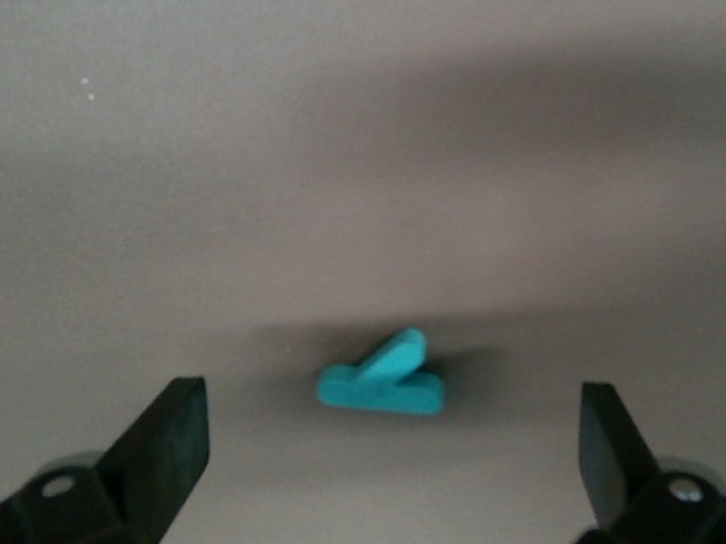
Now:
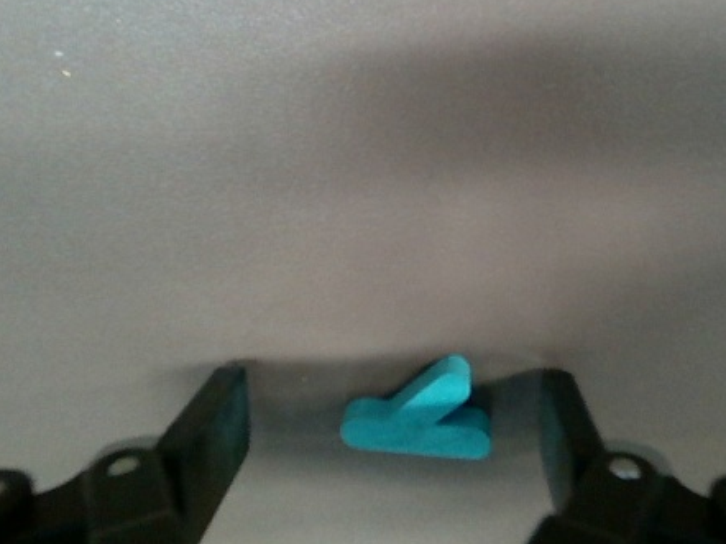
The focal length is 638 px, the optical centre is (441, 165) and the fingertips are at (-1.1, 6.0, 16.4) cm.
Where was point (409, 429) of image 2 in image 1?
[372, 389]
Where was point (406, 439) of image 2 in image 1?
[370, 397]
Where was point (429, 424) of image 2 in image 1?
[389, 385]
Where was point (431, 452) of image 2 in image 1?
[391, 408]
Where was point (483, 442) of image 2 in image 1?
[435, 400]
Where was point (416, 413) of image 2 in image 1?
[378, 376]
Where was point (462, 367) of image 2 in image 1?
[418, 338]
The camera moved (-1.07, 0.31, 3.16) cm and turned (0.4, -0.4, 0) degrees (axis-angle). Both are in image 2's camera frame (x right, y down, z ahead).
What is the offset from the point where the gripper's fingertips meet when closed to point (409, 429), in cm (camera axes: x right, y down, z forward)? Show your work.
In image 1: (372, 389)
Lens distortion: small
With the camera's turn undone = (372, 389) rotated by (-0.4, 0.4, 0) degrees = (376, 394)
Parallax in y = 394 − 429 = -35 px
Pixels from centre = 394 − 165 = 229 px
Depth = (focal length × move down − pixels from centre × move ahead) / parallax = (638 × 0.31 − 229 × 3.16) / (-35) = (197.78 − 723.64) / (-35) = -525.86 / (-35) = 15.0 cm
Right of the camera = (x − centre x) × depth / focal length = (409 − 441) × 15.0 / 638 = -0.8 cm
Down from the camera = (y − centre y) × depth / focal length = (429 − 165) × 15.0 / 638 = 6.2 cm
From the fingertips = (right, down, depth) − fingertips = (-0.8, 6.2, 15.0) − (-1.1, 6.0, 16.4) = (0.3, 0.2, -1.4) cm
If I closed now, would that point be between the fingertips? yes
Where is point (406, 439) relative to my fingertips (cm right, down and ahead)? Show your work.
In image 1: (370, 397)
Lens distortion: small
With the camera's turn undone = (370, 397) rotated by (-0.4, 0.4, 0) degrees = (374, 402)
Parallax in y = 402 − 439 = -37 px
Pixels from centre = 402 − 165 = 237 px
Depth = (focal length × move down − pixels from centre × move ahead) / parallax = (638 × 0.31 − 237 × 3.16) / (-37) = (197.78 − 748.92) / (-37) = -551.14 / (-37) = 14.9 cm
Right of the camera = (x − centre x) × depth / focal length = (406 − 441) × 14.9 / 638 = -0.8 cm
Down from the camera = (y − centre y) × depth / focal length = (439 − 165) × 14.9 / 638 = 6.4 cm
From the fingertips = (right, down, depth) − fingertips = (-0.8, 6.4, 14.9) − (-1.1, 6.0, 16.4) = (0.3, 0.4, -1.5) cm
If I closed now, would that point be between the fingertips? yes
